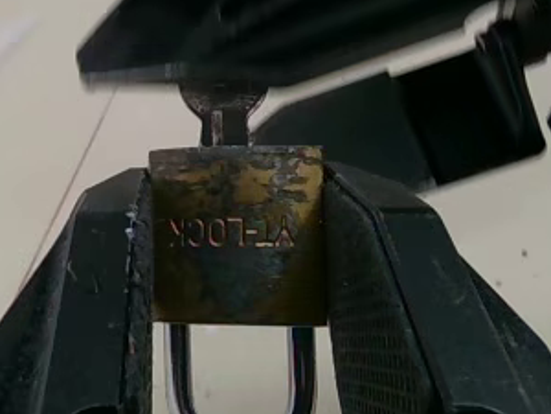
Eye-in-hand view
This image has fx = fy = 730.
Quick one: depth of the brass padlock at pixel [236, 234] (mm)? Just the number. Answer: 93
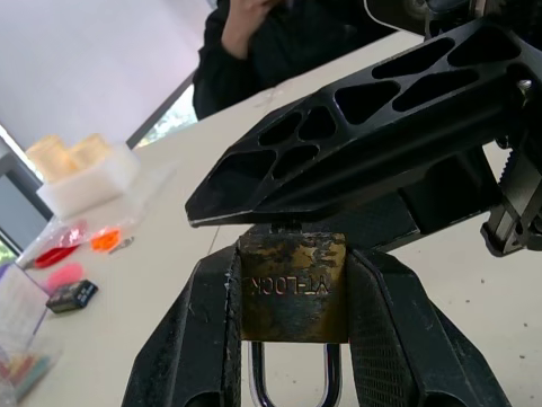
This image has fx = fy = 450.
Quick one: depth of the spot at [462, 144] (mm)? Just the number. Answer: 91
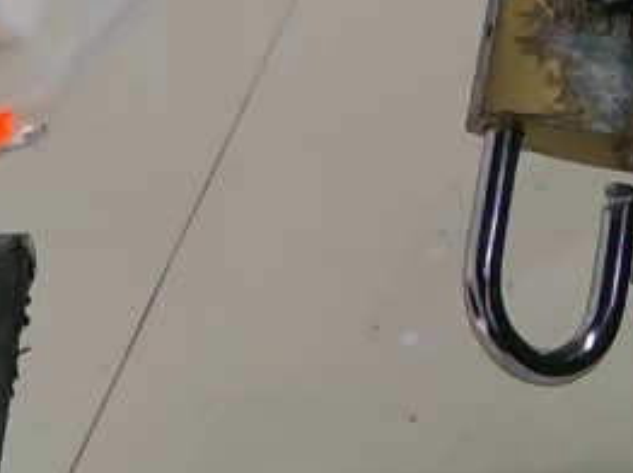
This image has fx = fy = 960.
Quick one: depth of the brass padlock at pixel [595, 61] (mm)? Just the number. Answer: 98
